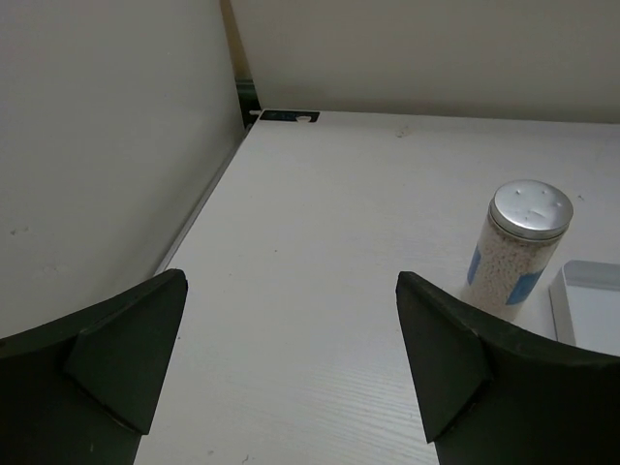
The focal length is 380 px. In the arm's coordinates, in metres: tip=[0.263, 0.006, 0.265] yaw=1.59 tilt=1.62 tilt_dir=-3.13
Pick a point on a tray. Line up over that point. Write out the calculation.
Tray: at (590, 296)
Where the gripper would land: (326, 445)
Offset right in the picture ≈ 0.280 m
Offset up in the picture ≈ 0.130 m
Picture right, in the arm's axes = (cos(yaw), sin(yaw)) = (cos(1.59), sin(1.59)) = (-0.019, 1.000)
Picture up, in the arm's axes = (-sin(yaw), cos(yaw)) = (-1.000, -0.019)
Move = offset right · picture right + offset up · picture up = 0.280 · (-0.019, 1.000) + 0.130 · (-1.000, -0.019) = (-0.135, 0.278) m
Target = tip + move = (0.263, 0.006) + (-0.135, 0.278) = (0.128, 0.284) m
Distance to move = √((-0.135)² + 0.278²) = 0.309 m
Lined up to begin with (within 0.02 m)? 0.309 ≥ 0.02, so no
